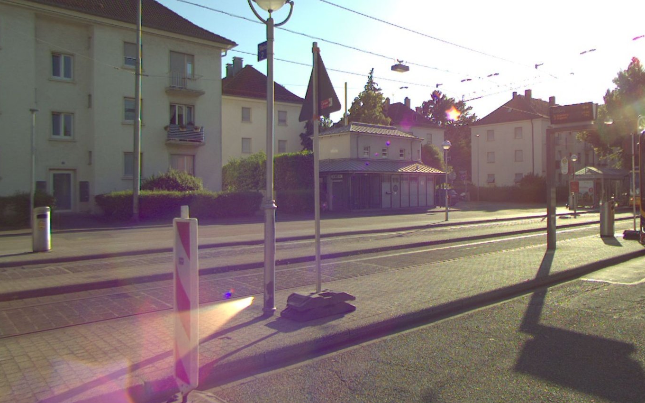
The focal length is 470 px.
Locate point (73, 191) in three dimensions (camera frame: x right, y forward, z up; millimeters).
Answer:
(-12846, 24852, 519)

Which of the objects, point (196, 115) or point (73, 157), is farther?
point (196, 115)

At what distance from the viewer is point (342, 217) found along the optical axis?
2481cm

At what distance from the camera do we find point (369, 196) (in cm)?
3332

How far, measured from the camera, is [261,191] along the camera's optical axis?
26.2 meters

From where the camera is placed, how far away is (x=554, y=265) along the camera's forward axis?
831cm

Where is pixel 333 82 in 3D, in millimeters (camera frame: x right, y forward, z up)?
(122, 5133, 1266)

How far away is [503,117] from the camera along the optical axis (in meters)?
61.8

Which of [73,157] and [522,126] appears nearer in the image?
[73,157]

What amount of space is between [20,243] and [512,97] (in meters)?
62.5

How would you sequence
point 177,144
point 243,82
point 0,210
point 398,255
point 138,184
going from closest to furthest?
point 398,255
point 0,210
point 138,184
point 177,144
point 243,82

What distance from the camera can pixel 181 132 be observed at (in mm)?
26859

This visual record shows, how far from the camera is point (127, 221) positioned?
2165 centimetres

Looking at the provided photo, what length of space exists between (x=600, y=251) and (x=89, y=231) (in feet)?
54.8

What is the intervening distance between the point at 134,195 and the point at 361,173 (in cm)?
1660

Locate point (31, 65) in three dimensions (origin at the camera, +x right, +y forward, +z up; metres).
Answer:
(-13.88, 22.80, 6.27)

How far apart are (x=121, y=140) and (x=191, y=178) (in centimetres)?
426

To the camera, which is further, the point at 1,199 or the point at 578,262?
the point at 1,199

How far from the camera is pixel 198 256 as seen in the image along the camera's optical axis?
440 inches

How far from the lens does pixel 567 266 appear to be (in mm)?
8217

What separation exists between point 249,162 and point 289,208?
7.19m

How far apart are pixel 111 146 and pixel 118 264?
1709 cm

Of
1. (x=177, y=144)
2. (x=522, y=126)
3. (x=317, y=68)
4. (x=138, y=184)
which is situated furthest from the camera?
(x=522, y=126)
